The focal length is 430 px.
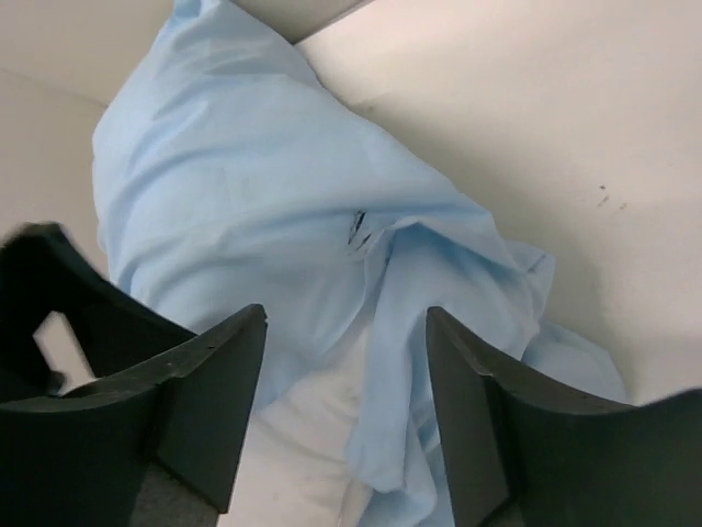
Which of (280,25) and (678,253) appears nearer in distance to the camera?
(678,253)

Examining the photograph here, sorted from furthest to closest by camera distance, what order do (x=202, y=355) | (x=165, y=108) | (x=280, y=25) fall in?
1. (x=280, y=25)
2. (x=165, y=108)
3. (x=202, y=355)

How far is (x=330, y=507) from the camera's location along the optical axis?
0.284m

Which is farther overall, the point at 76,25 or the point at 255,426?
the point at 76,25

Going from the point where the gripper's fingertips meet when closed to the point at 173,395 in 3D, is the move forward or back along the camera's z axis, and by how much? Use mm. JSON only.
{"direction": "back", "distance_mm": 69}

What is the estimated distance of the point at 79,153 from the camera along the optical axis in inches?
30.50

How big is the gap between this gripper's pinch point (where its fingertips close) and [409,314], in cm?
9.9

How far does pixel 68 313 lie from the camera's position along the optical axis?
24.4 centimetres

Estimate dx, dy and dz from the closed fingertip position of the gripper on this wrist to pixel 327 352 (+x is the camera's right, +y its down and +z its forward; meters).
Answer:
(-0.015, 0.039, 0.120)

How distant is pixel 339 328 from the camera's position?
10.48 inches

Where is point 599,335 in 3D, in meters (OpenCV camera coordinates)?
(0.178, 0.056, 0.318)

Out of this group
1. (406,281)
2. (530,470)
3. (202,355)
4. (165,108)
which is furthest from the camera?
(165,108)

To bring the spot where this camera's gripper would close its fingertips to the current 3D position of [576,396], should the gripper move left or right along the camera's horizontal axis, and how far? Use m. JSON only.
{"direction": "right", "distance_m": 0.043}

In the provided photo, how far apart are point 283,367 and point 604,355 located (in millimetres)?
220

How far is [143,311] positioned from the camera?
0.253 metres

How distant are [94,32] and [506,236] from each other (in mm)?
634

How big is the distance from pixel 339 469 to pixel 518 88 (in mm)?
345

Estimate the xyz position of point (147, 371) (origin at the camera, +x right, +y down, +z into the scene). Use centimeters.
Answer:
(-4.4, 2.3, 8.8)

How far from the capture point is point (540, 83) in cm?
37.2

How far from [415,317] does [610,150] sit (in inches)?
8.65

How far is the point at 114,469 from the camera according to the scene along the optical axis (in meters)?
0.062

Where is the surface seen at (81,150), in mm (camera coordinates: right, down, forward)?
(-510, -200, 778)

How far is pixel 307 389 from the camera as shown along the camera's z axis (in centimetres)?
27.2

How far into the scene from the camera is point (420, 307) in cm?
24.0

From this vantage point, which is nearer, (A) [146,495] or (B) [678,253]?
(A) [146,495]

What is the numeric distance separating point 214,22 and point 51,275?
16.42 inches

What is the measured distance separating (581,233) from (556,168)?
0.192 ft
